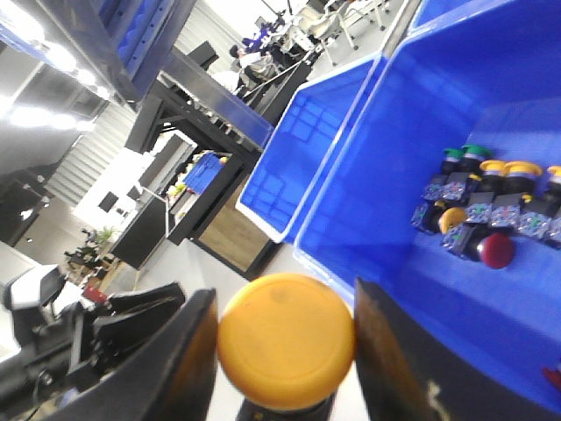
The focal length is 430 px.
[request] How far is the blue crate at (367, 218) from me, looking through this camera in meters?
[reply] Relative to the camera, the blue crate at (367, 218) sits at a depth of 0.600 m.
[request] Give the range difference of pixel (262, 119) relative to pixel (415, 164). Use meters.
[reply] With pixel (415, 164) set to zero depth, pixel (262, 119) sits at 0.474 m.
[request] Next: the yellow button at (286, 339) or pixel (1, 305), which is closer to the camera?
[reply] From the camera's viewpoint, the closer of the yellow button at (286, 339) and pixel (1, 305) is the yellow button at (286, 339).
[request] Tell me which of pixel (317, 179) and pixel (295, 150) is more distant from the lens.
[reply] Depth comparison of pixel (317, 179) and pixel (295, 150): the farther is pixel (295, 150).
[request] What's the range from the camera to pixel (492, 334) in meters?
[reply] The range from the camera to pixel (492, 334) is 0.441 m.
[request] From where this photo was taken, how far away is pixel (458, 24) in meters?
[reply] Pixel (458, 24) sits 0.487 m from the camera.
[request] How far are pixel (492, 334) and the yellow button at (286, 339) from each other in meters?
[reply] The actual distance between pixel (492, 334) and the yellow button at (286, 339) is close to 0.410 m.
